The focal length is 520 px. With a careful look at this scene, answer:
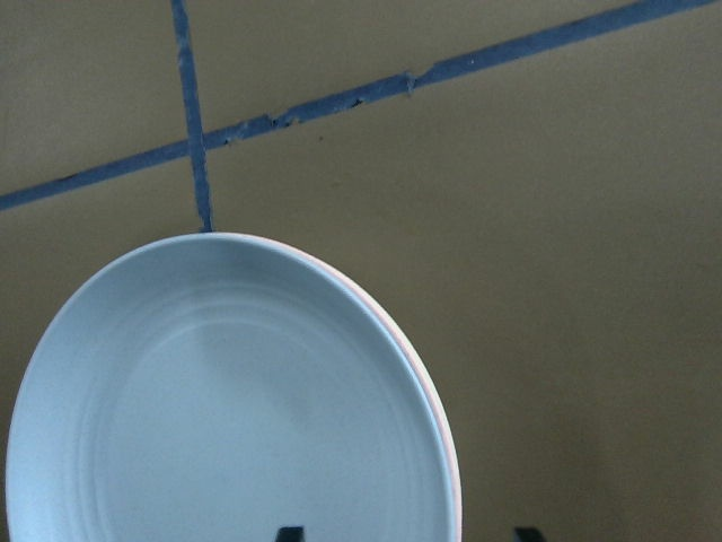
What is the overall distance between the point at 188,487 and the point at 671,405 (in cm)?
23.3

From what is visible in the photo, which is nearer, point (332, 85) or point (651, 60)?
point (651, 60)

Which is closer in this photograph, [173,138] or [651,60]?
[651,60]

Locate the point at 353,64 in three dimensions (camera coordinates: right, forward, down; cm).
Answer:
(-0.5, 27.2, -10.7)

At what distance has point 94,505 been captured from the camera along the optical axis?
288mm

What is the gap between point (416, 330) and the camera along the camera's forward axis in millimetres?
252

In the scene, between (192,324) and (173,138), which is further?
(173,138)

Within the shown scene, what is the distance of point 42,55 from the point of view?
34.1cm

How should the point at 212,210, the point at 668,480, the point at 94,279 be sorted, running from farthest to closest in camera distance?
the point at 212,210 → the point at 94,279 → the point at 668,480

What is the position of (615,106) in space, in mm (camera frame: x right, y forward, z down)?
(112, 231, -72)

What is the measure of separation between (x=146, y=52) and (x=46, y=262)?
0.144 m

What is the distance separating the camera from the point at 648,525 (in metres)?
0.218

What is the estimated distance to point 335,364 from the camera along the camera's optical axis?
0.245 metres

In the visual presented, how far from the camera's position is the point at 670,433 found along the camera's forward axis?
21.8cm

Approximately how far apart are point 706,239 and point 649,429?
0.273ft

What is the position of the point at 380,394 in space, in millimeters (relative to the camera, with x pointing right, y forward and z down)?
(8, 236, 57)

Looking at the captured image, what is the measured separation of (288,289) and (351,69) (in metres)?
0.120

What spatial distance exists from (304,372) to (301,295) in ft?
0.123

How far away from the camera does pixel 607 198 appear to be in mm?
231

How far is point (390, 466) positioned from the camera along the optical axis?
23.3 cm

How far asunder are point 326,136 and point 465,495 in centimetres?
18.9

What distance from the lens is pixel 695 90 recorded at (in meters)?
0.221

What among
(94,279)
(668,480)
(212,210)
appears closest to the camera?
(668,480)
